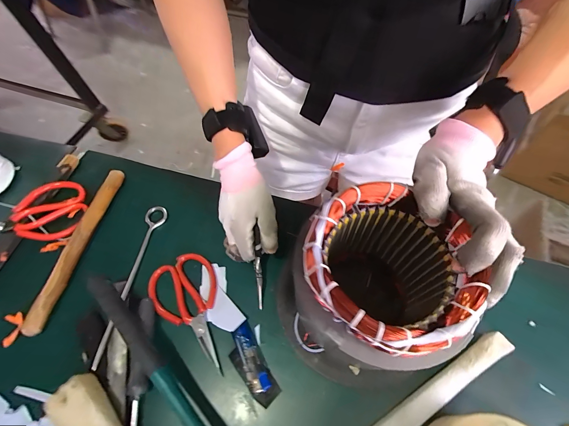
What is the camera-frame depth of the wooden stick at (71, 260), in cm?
39.8
